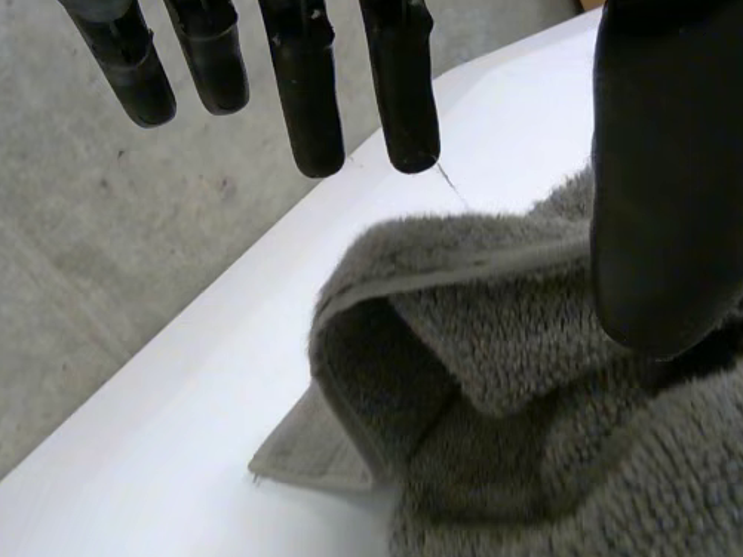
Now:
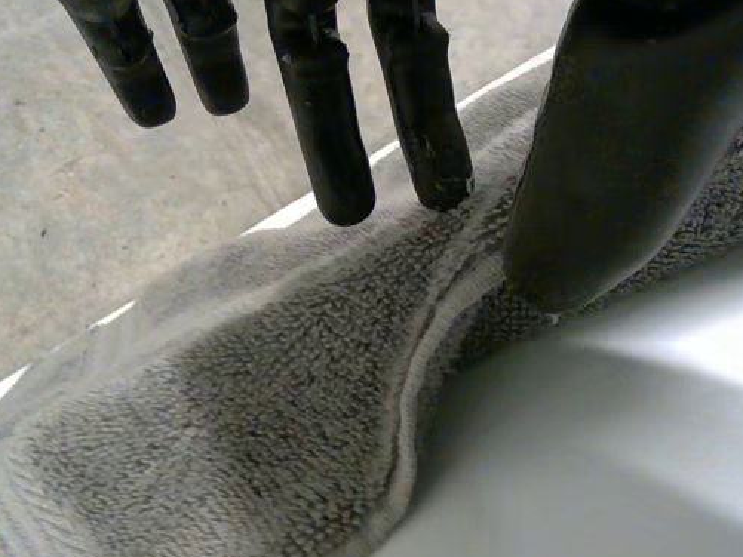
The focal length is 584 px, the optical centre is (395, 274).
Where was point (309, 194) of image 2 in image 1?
[160, 335]
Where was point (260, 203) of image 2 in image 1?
[106, 357]
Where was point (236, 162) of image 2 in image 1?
[71, 319]
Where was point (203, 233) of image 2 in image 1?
[46, 406]
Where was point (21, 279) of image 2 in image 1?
out of view
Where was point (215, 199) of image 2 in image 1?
[54, 365]
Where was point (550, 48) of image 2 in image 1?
[362, 144]
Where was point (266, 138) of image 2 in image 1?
[100, 286]
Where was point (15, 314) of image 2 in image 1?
out of view
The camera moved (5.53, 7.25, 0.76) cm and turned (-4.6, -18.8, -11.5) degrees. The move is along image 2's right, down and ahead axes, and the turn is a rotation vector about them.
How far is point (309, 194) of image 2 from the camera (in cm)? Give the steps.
Match in image 1: (160, 335)
Lens distortion: small
With the camera's turn undone = (160, 335) rotated by (4.6, 18.8, 11.5) degrees = (360, 259)
Shift in y = 259 − 194 = 65 px
Pixels from centre = 259 − 274 = -15 px
Depth = (focal length × move down − pixels from centre × move ahead) / shift = (584 × 7.25 − (-15) × 0.76) / 65 = (4234 − (-11.4)) / 65 = 4245.4 / 65 = 65.3 cm
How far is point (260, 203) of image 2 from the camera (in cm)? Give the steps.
Match in image 1: (106, 357)
Lens distortion: small
With the camera's turn undone = (106, 357) rotated by (4.6, 18.8, 11.5) degrees = (313, 269)
Shift in y = 269 − 203 = 66 px
Pixels from centre = 269 − 274 = -5 px
Depth = (focal length × move down − pixels from centre × move ahead) / shift = (584 × 7.25 − (-5) × 0.76) / 66 = (4234 − (-3.8)) / 66 = 4237.8 / 66 = 64.2 cm
